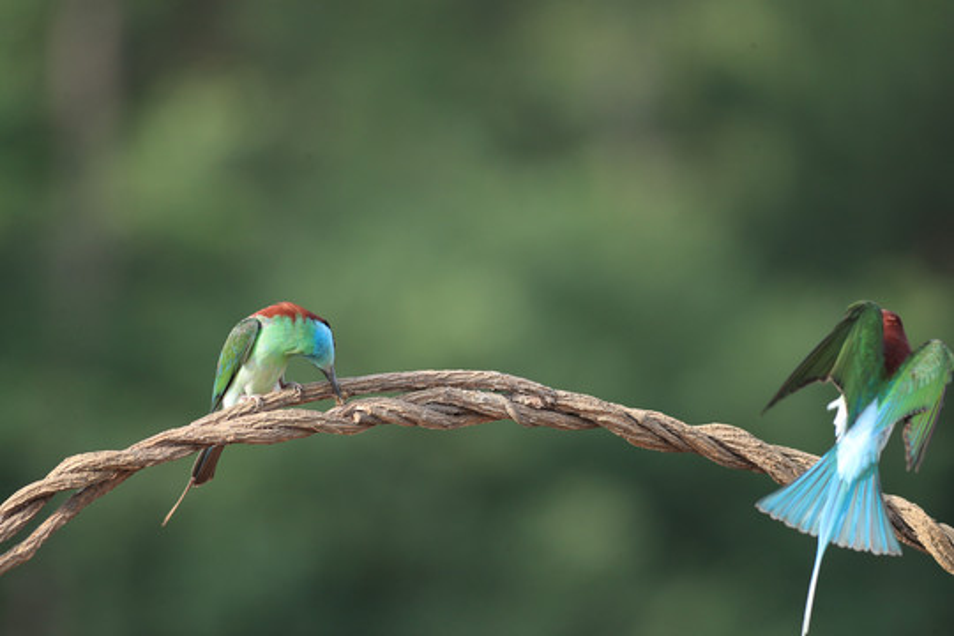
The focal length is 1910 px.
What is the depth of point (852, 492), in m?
1.171
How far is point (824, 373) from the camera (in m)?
1.222
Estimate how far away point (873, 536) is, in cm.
113.9
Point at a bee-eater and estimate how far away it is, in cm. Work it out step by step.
Pixel: (264, 366)
Edges: (163, 523), (308, 311)
Size in the image = sqrt((308 - 163)^2 + (523 - 311)^2) = 257 px
True size ≈ 20.0 cm
Depth = focal length * true size / size in the image = 1910 * 20.0 / 257 = 148.6 cm
